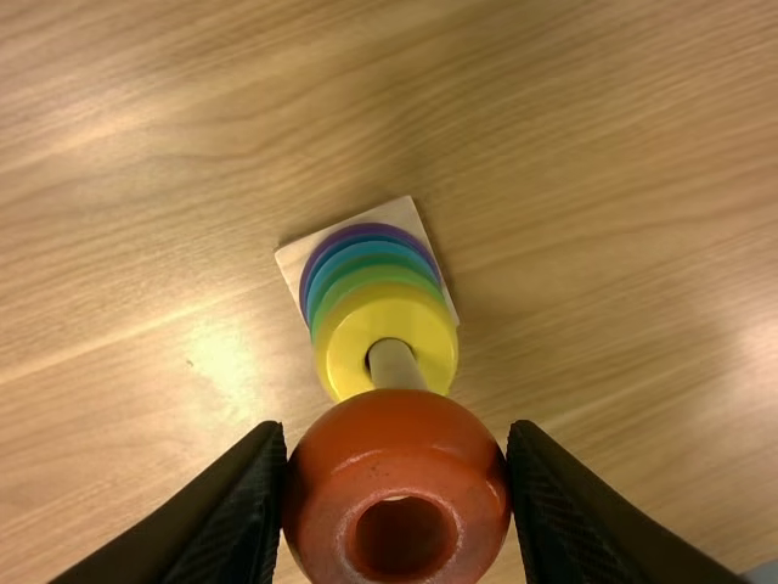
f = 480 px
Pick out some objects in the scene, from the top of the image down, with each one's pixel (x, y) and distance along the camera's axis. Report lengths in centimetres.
1. blue ring: [319, 257]; 24.5 cm
2. purple ring: [315, 259]; 24.7 cm
3. green ring: [358, 263]; 20.7 cm
4. green ring: [362, 275]; 19.2 cm
5. blue ring: [319, 280]; 22.7 cm
6. yellow ring: [370, 314]; 17.2 cm

